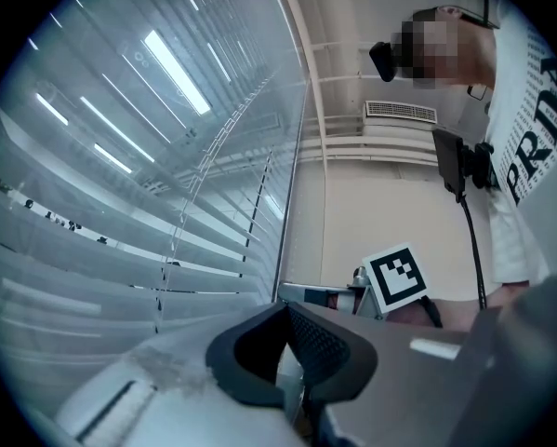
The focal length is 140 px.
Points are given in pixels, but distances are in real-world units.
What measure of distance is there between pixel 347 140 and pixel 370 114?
0.435m

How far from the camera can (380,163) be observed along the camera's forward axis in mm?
1917

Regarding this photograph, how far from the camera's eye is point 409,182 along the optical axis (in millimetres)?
1647

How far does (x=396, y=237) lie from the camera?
1.413 m

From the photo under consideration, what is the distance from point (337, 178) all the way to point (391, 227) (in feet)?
3.410

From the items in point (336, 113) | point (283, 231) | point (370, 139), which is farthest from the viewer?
point (336, 113)

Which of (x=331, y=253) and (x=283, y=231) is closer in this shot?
(x=283, y=231)

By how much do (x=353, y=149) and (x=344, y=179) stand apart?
18.31 inches

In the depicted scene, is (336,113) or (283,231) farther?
(336,113)

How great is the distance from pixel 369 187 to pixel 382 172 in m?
0.427

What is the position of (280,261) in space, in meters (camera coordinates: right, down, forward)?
(0.003, 0.062, 0.224)

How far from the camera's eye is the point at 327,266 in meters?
1.494

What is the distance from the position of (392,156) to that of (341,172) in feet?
2.587

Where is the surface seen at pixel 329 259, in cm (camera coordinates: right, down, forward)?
(58.8, 41.1, 152.3)

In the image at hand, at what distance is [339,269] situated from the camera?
144.9cm

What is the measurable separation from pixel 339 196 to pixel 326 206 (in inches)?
10.03

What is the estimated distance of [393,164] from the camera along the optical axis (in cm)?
184.9

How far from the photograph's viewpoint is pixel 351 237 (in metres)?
1.561

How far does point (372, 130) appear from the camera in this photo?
56.18 inches

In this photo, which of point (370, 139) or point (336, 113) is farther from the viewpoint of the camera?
point (336, 113)

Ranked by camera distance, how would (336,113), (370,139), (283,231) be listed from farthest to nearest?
(336,113) > (370,139) > (283,231)

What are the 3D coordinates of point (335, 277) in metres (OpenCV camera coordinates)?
(0.629, 0.593, 1.427)

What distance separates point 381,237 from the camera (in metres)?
1.464
